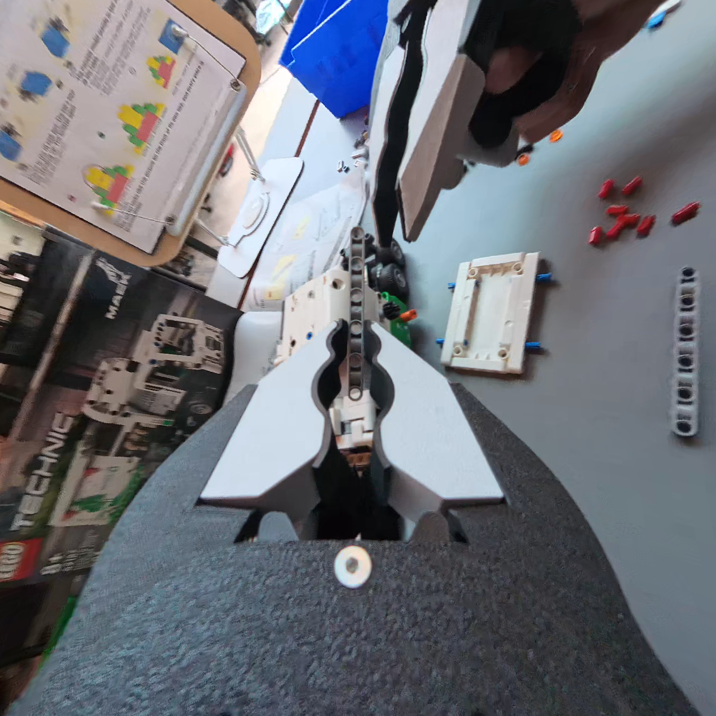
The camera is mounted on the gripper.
the point at (226, 625) depth value (centimeters): 4.3
Euclidean distance the long grey holed beam at pixel (357, 294) to the point at (158, 85) (centimeters): 45.7
less depth (the long grey holed beam at pixel (357, 294) vs the point at (158, 85)): long grey holed beam at pixel (357, 294)
the point at (482, 213) z-depth (centimeters): 25.3
the point at (515, 587) camera depth (centimeters): 4.7
nearest pick (the point at (52, 24), the point at (2, 415)): point at (52, 24)
straight-line distance the point at (576, 90) to the point at (515, 587) (centimeters): 23.8
